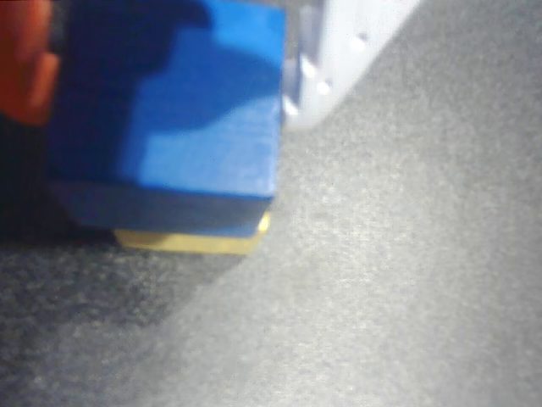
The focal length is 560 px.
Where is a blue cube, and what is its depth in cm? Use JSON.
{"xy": [168, 110], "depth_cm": 7.5}
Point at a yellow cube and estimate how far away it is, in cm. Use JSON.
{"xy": [194, 241], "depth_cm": 11.4}
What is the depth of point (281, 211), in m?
0.135
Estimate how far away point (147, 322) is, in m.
0.124
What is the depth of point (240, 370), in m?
0.125
